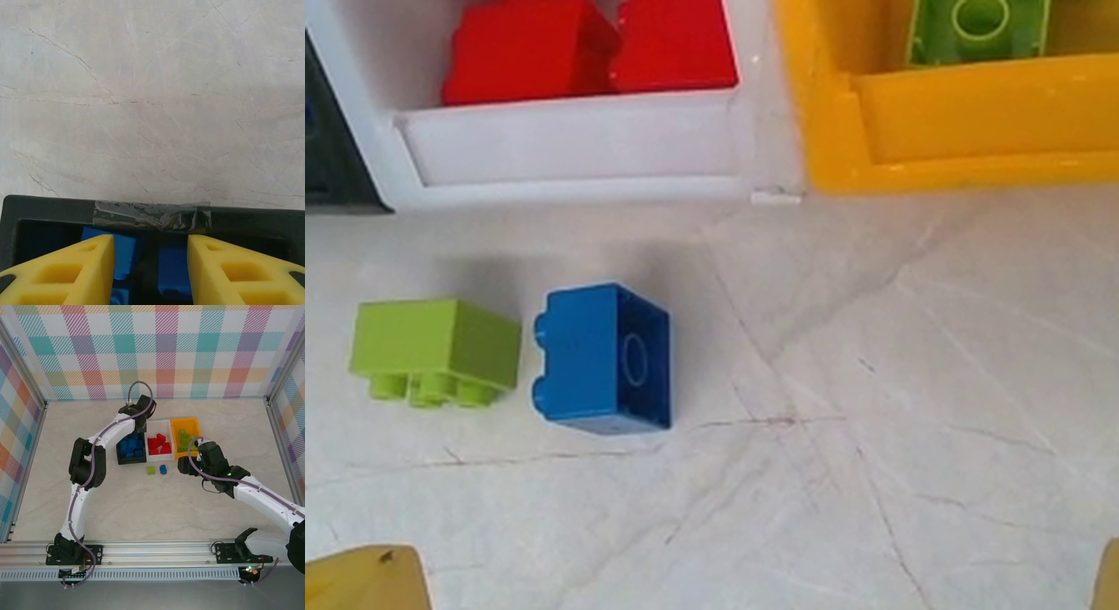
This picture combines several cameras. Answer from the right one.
Say whether the orange bin at (1092, 120) is left of the gripper. Reply YES or NO. -> NO.
How far is the loose blue lego at (608, 358) from the end of the gripper fingers? Roughly is fine. Reply in plain English. -> The Euclidean distance from the gripper fingertips to the loose blue lego at (608, 358) is 14 centimetres.
Tell me the sideways offset of the loose green lego at (435, 350) relative to the end effector. Roughly is fine. Reply in plain English. -> The horizontal offset in the image from the tool tip to the loose green lego at (435, 350) is 8 centimetres left.
Which way should the end effector shift to line up with the white bin at (568, 148), left or right? Reply in plain English. -> For alignment with the white bin at (568, 148), the direction of travel is left.
